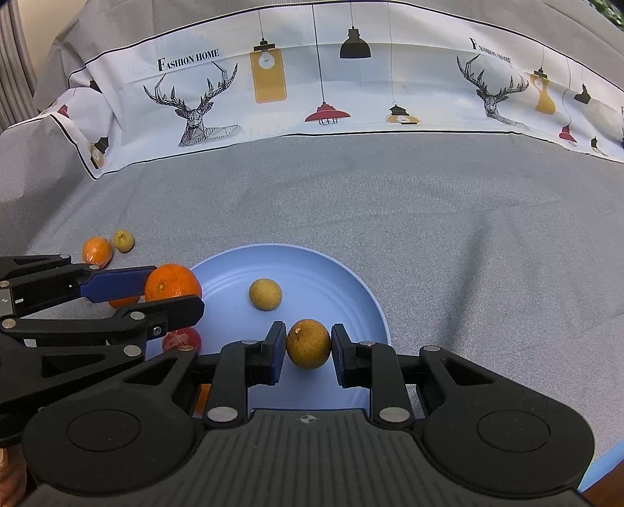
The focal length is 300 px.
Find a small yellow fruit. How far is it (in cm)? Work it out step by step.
Pixel: (308, 342)
Opposite edges: (308, 319), (308, 369)
Apparent span = 369 - 319 = 50 px
Physical span ≈ 2.4 cm
Depth = focal length · physical span / apparent span = 300 · 2.4 / 50 = 14.4 cm
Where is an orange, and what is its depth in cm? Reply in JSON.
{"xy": [170, 280], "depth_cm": 16.2}
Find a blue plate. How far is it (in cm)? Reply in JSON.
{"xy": [323, 291], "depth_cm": 25.6}
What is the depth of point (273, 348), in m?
0.105
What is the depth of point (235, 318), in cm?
24.9
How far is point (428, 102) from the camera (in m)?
0.487
